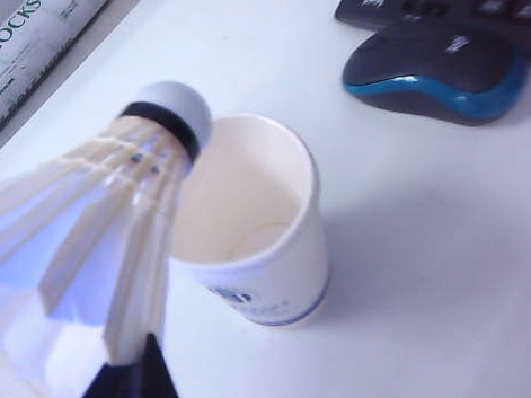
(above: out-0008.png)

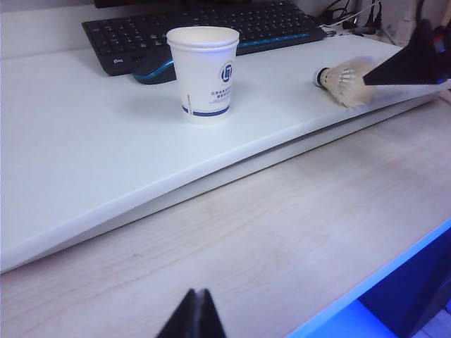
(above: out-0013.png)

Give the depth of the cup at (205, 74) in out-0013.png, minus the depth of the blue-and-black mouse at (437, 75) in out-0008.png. 4.9 cm.
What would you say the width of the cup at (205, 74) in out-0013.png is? 6.0 cm.
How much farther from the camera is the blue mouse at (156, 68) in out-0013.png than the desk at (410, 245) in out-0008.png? 18.7 cm.
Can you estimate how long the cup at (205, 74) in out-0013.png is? 9.5 cm.
